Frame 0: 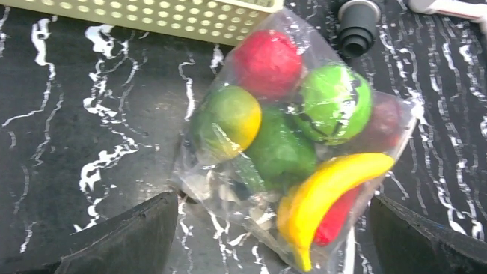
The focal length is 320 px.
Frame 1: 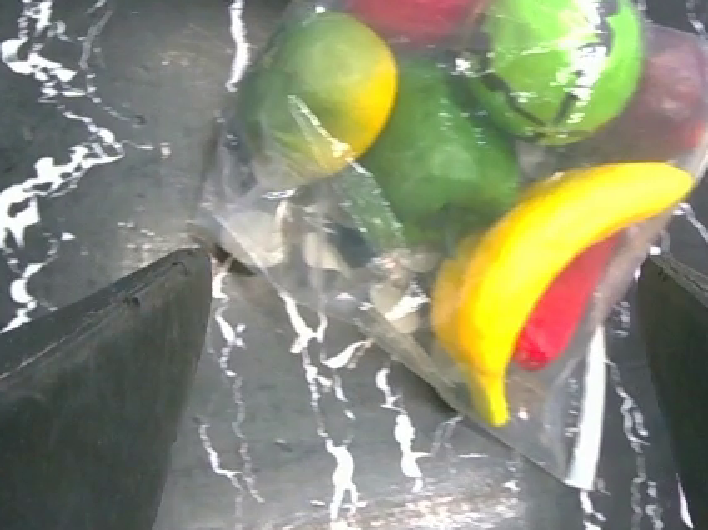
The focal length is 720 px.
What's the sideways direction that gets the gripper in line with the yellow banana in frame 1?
right
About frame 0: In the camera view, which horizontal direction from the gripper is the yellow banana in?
right
